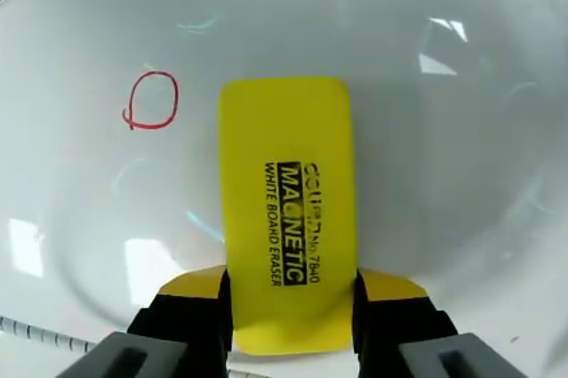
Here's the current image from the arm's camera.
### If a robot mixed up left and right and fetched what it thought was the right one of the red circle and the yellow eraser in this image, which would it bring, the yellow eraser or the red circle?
the red circle

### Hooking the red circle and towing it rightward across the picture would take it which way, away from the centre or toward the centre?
toward the centre

